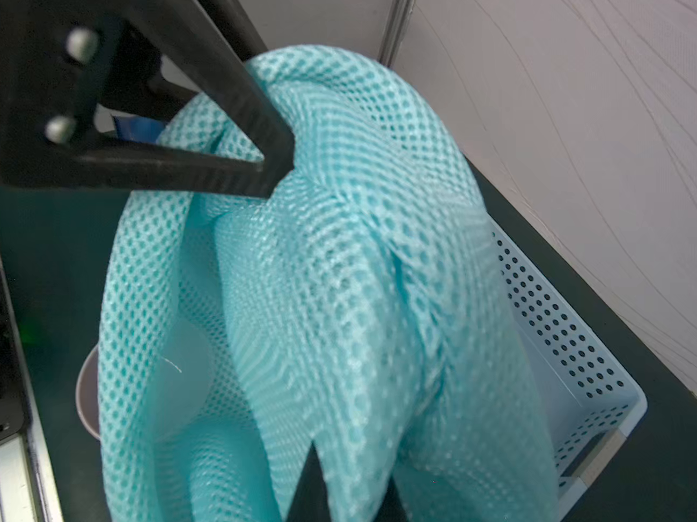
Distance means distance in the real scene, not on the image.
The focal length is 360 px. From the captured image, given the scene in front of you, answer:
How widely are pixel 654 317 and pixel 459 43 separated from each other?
50.9cm

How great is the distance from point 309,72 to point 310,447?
10.3cm

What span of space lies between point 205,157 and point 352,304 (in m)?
0.06

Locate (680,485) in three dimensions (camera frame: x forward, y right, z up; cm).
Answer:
(39.9, 35.0, -22.2)

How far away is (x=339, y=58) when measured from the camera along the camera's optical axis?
116mm

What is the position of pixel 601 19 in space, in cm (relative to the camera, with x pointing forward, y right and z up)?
(44.8, 31.4, 28.2)

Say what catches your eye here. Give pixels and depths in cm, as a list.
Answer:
- bag [342,268]: 8.6 cm

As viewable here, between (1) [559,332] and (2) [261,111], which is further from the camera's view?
(1) [559,332]

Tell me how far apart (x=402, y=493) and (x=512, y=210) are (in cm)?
63.8

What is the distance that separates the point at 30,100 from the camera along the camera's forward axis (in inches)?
3.03

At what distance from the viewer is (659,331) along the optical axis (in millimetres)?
491

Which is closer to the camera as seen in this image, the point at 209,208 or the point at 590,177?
the point at 209,208

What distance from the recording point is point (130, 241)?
0.12 meters

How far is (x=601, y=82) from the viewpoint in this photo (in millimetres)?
470

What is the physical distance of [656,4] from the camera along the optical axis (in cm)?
40.0

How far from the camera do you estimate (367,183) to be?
0.312 ft

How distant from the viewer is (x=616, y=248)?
1.686 feet

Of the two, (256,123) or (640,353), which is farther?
(640,353)
